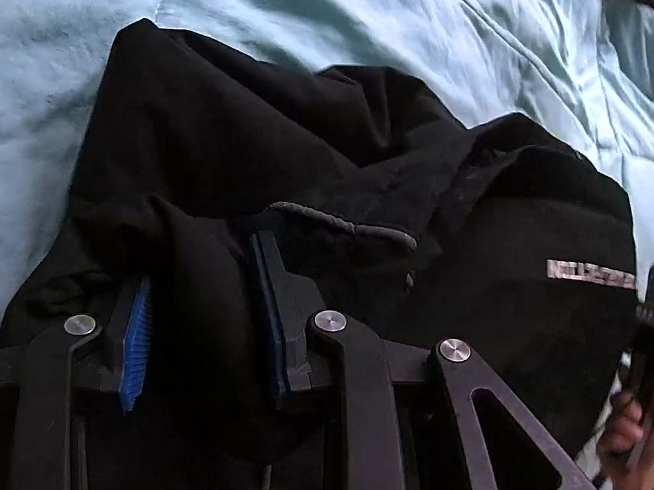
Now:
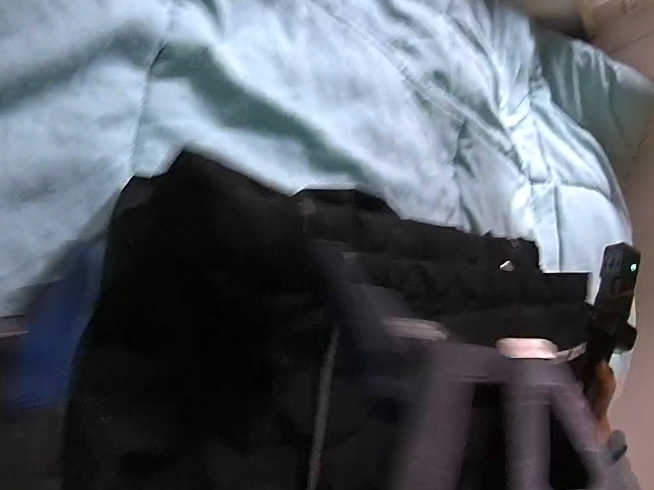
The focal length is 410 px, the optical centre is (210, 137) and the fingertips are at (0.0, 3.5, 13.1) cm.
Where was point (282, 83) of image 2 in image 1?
out of view
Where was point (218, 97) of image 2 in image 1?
out of view
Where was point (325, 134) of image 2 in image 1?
[367, 27]
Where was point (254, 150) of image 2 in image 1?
[287, 31]
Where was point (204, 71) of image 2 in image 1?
out of view
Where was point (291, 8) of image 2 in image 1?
out of view
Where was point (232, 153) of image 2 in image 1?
[264, 29]
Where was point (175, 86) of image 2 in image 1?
out of view
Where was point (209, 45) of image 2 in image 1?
out of view
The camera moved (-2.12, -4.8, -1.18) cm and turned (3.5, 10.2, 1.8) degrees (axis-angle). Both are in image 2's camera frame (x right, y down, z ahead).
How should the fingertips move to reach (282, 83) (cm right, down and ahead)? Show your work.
Match in image 1: out of view, so can't triangulate
Depth by eye ≈ 23.6 cm
Right of the camera = (x - centre x) · depth / focal length = (282 - 210) · 23.6 / 410 = 4.1 cm
Down from the camera = (y - centre y) · depth / focal length = (83 - 137) · 23.6 / 410 = -3.1 cm
From the fingertips = (right, down, depth) - fingertips = (4.1, -3.1, 23.6) - (0.0, 3.5, 13.1) = (4.1, -6.6, 10.5) cm
Is that point where the fingertips would close? no
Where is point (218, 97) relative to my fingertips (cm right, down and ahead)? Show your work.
Match in image 1: out of view, so can't triangulate
Depth by eye ≈ 20.4 cm
Right of the camera = (x - centre x) · depth / focal length = (218 - 210) · 20.4 / 410 = 0.4 cm
Down from the camera = (y - centre y) · depth / focal length = (97 - 137) · 20.4 / 410 = -2.0 cm
From the fingertips = (right, down, depth) - fingertips = (0.4, -2.0, 20.4) - (0.0, 3.5, 13.1) = (0.4, -5.5, 7.3) cm
Is that point where the fingertips would close? no
